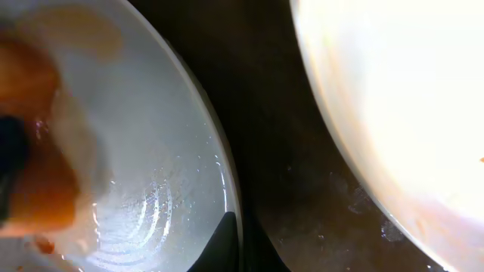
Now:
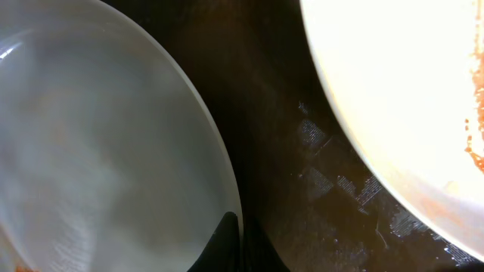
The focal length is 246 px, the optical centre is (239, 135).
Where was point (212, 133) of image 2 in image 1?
[199, 115]
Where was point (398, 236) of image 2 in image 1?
[389, 240]
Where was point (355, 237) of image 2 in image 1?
[343, 236]
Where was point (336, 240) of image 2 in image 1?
[321, 236]
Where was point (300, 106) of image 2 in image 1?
moved
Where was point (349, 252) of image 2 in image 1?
[334, 250]
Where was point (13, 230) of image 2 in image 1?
hidden
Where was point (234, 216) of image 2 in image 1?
on the gripper
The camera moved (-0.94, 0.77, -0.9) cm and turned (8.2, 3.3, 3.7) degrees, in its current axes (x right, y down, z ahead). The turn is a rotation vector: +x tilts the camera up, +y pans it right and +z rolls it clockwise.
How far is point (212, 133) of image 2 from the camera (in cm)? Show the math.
Same point in image 1: (199, 115)
Lens distortion: small
With the camera's turn undone = (199, 115) rotated by (-8.2, -3.3, -3.7) degrees = (184, 153)
Parallax in x = 184 - 212 = -28 px
Pixels from centre = 184 - 239 = -55 px
Depth = (focal length · move right - pixels from centre · move ahead) / parallax = (246 · (-0.94) - (-55) · (-0.9)) / (-28) = (-231.24 - 49.5) / (-28) = -280.74 / (-28) = 10.0 cm
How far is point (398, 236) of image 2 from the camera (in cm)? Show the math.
Same point in image 1: (389, 240)
Lens distortion: small
With the camera's turn undone = (389, 240) rotated by (-8.2, -3.3, -3.7) degrees = (388, 270)
Parallax in y = 270 - 236 = 34 px
Pixels from centre = 270 - 135 = 135 px
Depth = (focal length · move down - pixels from centre · move ahead) / parallax = (246 · 0.77 - 135 · (-0.9)) / 34 = (189.42 - (-121.5)) / 34 = 310.92 / 34 = 9.1 cm
